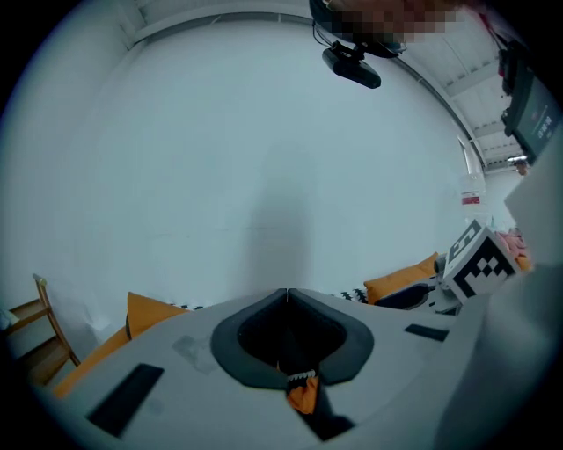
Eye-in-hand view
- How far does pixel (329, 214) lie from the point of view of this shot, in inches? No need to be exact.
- about 19 in
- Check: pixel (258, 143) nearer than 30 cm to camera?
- no
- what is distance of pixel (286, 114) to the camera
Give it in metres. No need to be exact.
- about 0.44 m
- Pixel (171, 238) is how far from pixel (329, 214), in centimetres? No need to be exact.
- about 58 cm
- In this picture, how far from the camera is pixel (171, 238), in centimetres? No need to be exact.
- about 38 cm
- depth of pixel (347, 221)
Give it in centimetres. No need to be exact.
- about 49 cm
